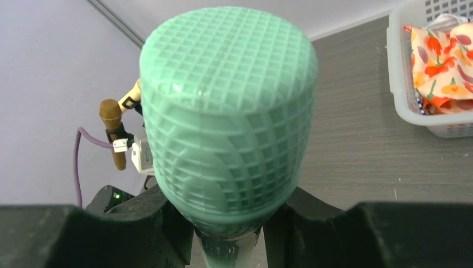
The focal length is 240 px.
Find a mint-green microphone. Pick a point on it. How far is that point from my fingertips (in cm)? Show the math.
Where the fingertips would meet: pixel (228, 166), depth ≈ 14.9 cm
Mint-green microphone: pixel (228, 58), depth ≈ 6.0 cm
Forward = object depth - fingertip depth = 6.0 - 14.9 = -8.9 cm
Right of the fingertips ≈ 0.2 cm
Down from the fingertips ≈ -3.7 cm
Straight-line distance = sqrt(forward^2 + right^2 + down^2) = sqrt((-8.9)^2 + 0.2^2 + (-3.7)^2) = 9.6 cm
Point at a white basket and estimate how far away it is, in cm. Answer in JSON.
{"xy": [423, 13], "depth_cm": 40.7}
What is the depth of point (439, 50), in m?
0.378
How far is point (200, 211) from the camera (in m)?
0.074
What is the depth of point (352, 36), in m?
0.587
